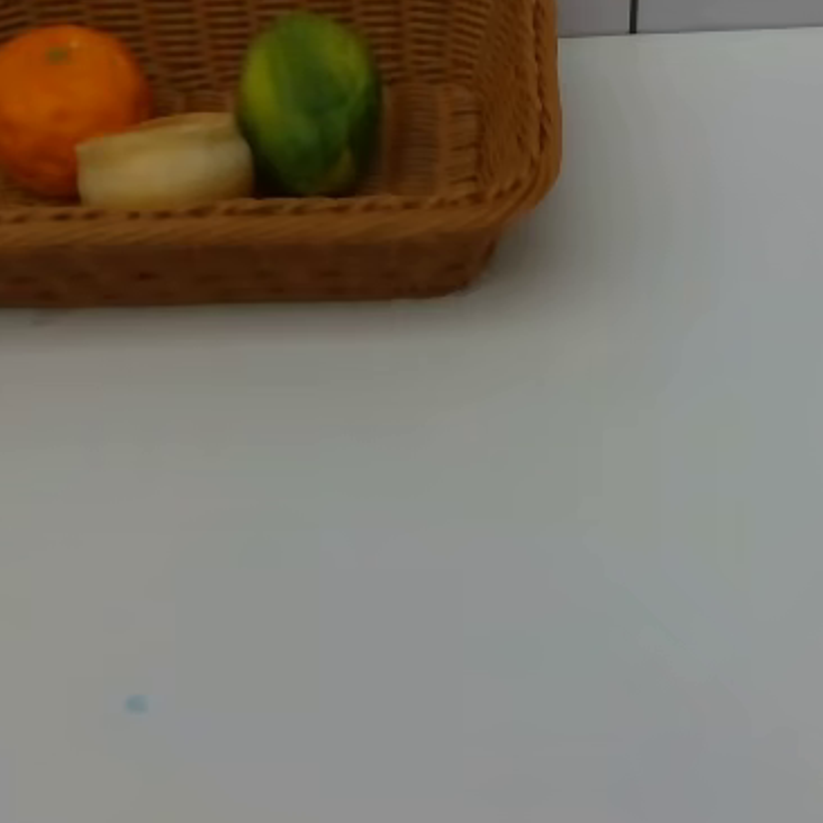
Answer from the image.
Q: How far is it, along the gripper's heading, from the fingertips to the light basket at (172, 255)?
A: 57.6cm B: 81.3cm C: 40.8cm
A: C
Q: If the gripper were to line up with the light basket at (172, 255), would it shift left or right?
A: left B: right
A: A
